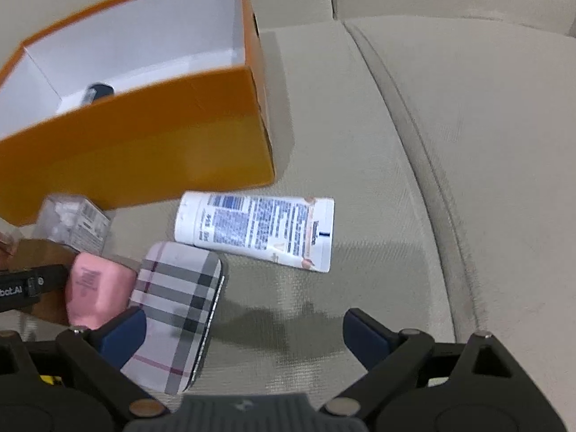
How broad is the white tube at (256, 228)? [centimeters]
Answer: I'd say 4.5 centimeters.
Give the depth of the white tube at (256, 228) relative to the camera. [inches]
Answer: Maybe 9.1 inches.
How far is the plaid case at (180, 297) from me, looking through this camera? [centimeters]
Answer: Estimated at 21.5 centimeters.
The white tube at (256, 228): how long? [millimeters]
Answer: Around 113 millimeters long.
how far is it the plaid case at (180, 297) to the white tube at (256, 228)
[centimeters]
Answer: I'd say 6.9 centimeters.
